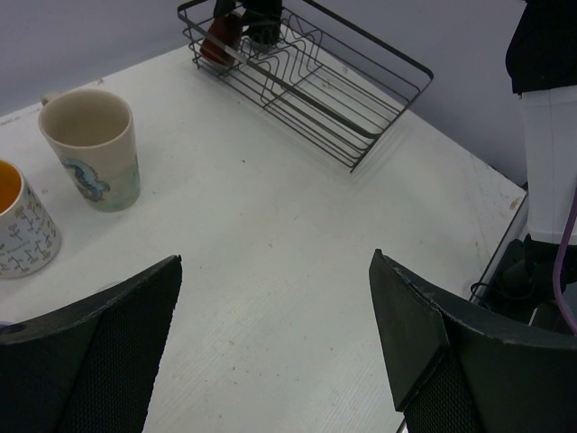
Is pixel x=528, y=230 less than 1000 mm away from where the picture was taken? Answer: yes
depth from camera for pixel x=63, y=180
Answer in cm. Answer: 48.9 cm
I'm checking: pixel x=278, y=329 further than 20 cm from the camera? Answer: yes
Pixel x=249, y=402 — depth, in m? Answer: 0.394 m
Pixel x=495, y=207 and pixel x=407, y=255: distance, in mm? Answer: 234 mm
